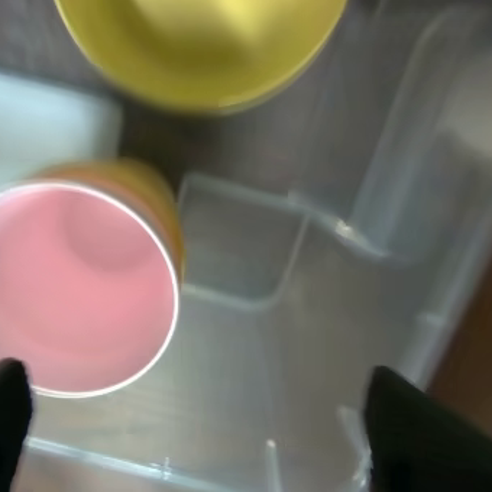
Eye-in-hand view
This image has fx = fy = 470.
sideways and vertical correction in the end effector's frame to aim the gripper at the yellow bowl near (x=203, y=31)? Right 0.4 centimeters, up 6.5 centimeters.
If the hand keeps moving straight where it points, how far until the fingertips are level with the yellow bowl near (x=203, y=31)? Roughly 15.2 centimeters.
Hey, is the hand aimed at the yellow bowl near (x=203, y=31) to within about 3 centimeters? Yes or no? no
